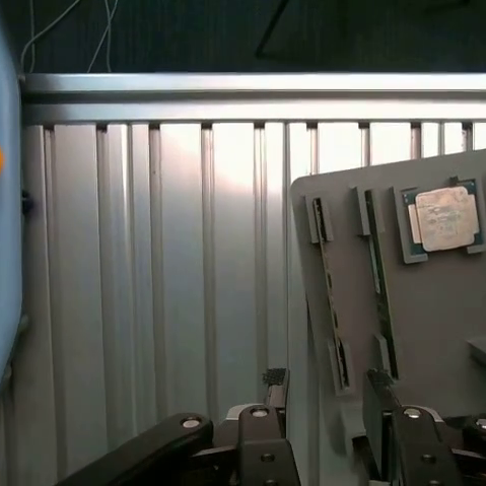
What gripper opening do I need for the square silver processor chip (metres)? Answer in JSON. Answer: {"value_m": 0.043}
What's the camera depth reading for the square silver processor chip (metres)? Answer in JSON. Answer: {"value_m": 0.286}
